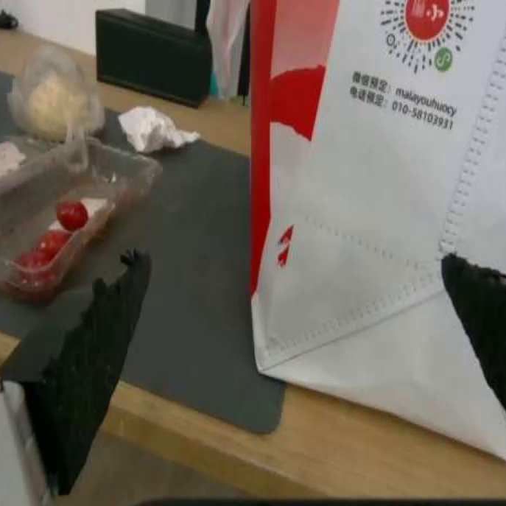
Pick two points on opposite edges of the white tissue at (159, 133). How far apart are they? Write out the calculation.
True span ≈ 5.0 cm
Edges: (155, 110), (162, 147)
Span in pixels = √((162 − 155)² + (147 − 110)²) = 38 px
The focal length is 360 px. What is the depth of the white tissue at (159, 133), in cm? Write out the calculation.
Depth = focal length × true span / span in pixels = 360 × 5.0 / 38 = 47.4 cm
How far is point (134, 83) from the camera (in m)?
0.697
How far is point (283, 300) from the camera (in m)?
0.244
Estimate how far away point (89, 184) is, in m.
0.403
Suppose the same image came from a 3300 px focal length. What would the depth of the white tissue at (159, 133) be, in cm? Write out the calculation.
Depth = focal length × true span / span in pixels = 3300 × 5.0 / 38 = 434.2 cm
